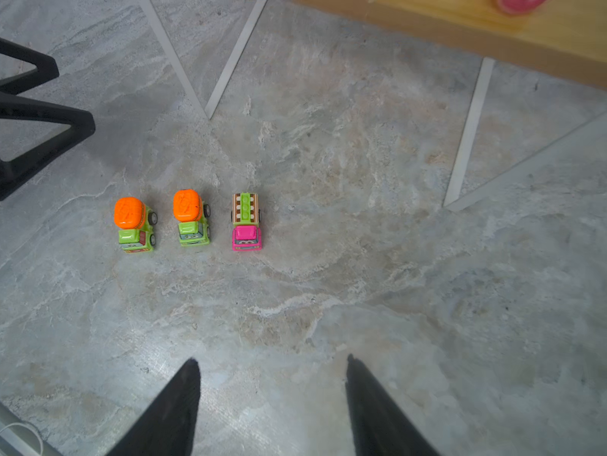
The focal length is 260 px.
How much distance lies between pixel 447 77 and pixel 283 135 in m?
0.203

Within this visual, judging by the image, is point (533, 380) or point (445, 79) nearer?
point (533, 380)

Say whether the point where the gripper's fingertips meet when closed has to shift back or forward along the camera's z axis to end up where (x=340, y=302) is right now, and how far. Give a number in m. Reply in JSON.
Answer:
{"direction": "forward", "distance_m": 0.167}

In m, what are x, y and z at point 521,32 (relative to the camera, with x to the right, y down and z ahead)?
(0.098, -0.083, 0.129)

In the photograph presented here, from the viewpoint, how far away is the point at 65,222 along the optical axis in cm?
25.8

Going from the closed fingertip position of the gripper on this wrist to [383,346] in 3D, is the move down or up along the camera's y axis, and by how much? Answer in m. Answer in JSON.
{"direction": "down", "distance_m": 0.056}

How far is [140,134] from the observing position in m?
0.285

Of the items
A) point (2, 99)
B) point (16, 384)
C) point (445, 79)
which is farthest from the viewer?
point (445, 79)

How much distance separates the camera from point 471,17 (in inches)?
5.13

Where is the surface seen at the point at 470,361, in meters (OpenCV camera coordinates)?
(0.152, 0.115, 0.258)

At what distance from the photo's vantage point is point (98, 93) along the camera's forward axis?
0.293m

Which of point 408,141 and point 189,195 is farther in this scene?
point 408,141

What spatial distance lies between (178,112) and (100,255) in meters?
0.178

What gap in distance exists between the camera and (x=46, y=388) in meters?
0.224

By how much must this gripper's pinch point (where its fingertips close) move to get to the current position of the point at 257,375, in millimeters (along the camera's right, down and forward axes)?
(-32, 82, 147)

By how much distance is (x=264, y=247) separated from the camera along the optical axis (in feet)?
0.876

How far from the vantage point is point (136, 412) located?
226mm

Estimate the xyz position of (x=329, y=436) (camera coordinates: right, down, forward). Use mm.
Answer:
(22, 175, 235)

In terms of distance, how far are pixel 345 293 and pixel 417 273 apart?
0.075 m

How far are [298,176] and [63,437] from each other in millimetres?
334

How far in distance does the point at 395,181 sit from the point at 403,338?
0.149 m

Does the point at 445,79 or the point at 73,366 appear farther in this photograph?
the point at 445,79

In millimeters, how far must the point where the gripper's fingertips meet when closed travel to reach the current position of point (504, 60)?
173

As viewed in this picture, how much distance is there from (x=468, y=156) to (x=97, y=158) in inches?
16.55

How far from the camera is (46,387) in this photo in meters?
0.224

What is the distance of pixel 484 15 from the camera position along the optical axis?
5.15 inches

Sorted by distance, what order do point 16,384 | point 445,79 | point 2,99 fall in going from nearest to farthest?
point 2,99 < point 16,384 < point 445,79
